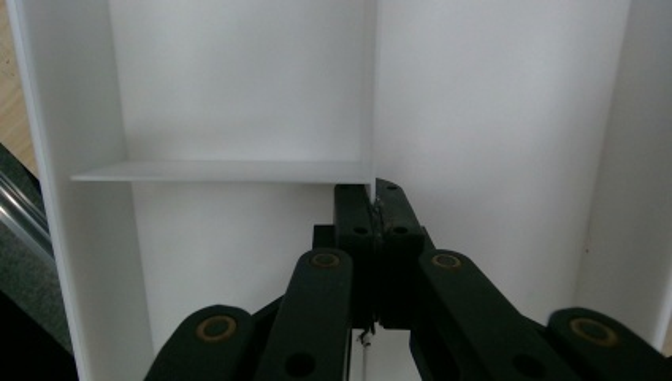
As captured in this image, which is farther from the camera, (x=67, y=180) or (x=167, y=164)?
(x=167, y=164)

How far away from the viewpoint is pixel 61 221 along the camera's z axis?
119 millimetres

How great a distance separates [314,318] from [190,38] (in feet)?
0.428

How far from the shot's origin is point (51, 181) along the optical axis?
113 mm

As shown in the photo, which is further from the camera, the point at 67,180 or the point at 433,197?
the point at 433,197

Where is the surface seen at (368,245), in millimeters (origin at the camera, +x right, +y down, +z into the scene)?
(8, 14, 86)

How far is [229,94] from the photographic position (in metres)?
0.150

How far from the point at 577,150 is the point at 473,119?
52 millimetres

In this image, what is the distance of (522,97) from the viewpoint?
0.145 m

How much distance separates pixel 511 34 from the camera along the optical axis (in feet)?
0.441

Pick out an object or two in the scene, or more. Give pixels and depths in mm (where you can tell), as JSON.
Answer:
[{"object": "thin upright divider", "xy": [373, 96]}, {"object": "cross wall", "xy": [221, 172], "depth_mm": 133}]

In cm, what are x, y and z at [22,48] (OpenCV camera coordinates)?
(-8.8, -4.0, 9.6)

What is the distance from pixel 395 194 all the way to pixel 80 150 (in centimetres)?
11.8

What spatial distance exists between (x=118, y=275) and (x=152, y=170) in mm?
61

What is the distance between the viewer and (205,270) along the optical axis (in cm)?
17.4

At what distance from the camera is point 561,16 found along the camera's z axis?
0.432 ft

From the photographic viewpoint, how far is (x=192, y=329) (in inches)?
2.32

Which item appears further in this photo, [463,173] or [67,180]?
[463,173]
